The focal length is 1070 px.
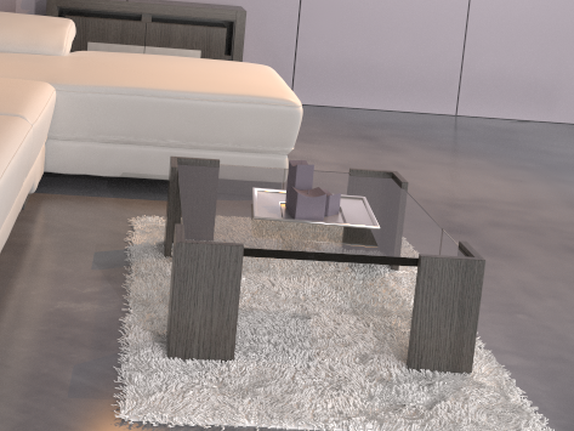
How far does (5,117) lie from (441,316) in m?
1.34

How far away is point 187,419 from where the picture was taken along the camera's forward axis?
2.16 metres

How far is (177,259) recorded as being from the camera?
7.81ft

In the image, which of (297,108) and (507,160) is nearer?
(297,108)

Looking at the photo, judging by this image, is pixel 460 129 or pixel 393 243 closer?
pixel 393 243

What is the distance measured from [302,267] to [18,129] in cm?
92

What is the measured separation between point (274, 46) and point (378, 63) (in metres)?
0.62

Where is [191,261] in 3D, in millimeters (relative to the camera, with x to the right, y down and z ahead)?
(-212, 101, 2386)

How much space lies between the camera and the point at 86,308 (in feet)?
8.93

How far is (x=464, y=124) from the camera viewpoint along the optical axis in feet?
20.3

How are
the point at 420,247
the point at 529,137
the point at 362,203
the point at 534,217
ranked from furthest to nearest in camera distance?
the point at 529,137 > the point at 534,217 > the point at 362,203 > the point at 420,247

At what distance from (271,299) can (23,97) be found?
1052 mm

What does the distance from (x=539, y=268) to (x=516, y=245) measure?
0.25 meters

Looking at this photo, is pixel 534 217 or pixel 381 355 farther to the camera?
pixel 534 217

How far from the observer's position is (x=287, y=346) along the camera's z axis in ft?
8.44

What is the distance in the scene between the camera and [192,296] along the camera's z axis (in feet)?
7.90

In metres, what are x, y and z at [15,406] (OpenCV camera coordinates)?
(-0.54, 0.38, 2.16)

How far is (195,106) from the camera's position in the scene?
381 cm

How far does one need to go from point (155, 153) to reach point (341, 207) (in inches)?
48.1

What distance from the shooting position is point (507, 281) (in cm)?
331

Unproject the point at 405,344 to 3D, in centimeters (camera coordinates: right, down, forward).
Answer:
(29, 31, 268)

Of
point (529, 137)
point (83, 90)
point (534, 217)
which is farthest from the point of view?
point (529, 137)

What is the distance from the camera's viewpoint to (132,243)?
10.8ft
